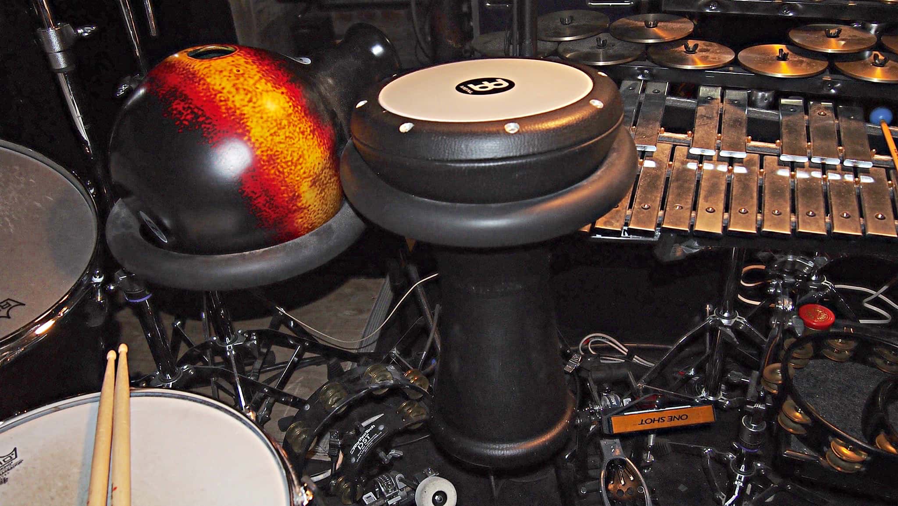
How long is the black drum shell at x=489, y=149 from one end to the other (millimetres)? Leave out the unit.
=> 245
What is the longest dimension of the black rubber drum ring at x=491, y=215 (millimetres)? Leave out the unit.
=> 275
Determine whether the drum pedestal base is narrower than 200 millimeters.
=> yes
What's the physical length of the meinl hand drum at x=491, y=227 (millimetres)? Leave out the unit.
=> 420
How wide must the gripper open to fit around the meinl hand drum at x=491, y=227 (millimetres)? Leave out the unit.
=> 262
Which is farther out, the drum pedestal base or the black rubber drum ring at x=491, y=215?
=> drum pedestal base
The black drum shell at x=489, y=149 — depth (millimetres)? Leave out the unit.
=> 877
